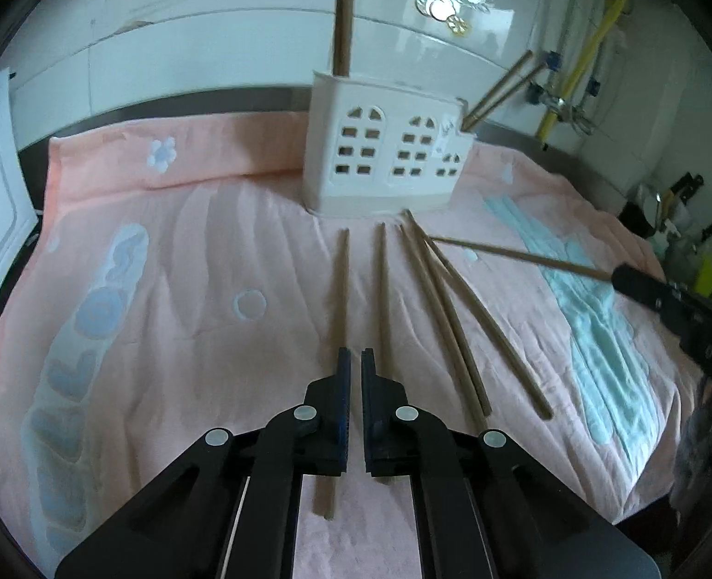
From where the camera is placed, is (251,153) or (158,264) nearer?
(158,264)

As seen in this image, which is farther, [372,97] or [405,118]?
[405,118]

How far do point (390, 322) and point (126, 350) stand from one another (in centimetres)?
19.5

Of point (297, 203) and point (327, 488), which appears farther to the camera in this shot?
point (297, 203)

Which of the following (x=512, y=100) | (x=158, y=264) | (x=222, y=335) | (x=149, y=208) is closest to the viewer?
(x=222, y=335)

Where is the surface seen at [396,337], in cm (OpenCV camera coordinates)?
(2.9, 3.4, 19.9)

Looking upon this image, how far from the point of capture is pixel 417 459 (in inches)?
2.55

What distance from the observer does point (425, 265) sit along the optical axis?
0.262 m

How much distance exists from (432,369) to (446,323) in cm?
4.2

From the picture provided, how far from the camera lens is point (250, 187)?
0.300 m

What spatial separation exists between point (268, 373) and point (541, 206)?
54.5 cm

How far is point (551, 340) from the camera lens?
0.222 metres

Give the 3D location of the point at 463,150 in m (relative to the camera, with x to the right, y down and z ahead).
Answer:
(0.128, -0.164, 0.292)

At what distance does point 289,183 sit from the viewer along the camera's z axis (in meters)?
0.319

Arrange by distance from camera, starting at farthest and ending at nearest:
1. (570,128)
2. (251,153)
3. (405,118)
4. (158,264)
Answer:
1. (570,128)
2. (251,153)
3. (405,118)
4. (158,264)

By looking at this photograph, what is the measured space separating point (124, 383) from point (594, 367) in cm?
40.4

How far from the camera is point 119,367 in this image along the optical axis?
5.40 inches

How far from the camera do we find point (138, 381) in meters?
0.136

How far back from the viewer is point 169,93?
233 mm

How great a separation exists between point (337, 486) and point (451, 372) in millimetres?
108

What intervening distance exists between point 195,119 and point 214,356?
0.892 feet

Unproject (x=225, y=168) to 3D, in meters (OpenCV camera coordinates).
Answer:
(-0.157, -0.145, 0.295)

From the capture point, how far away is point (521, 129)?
1.392 ft
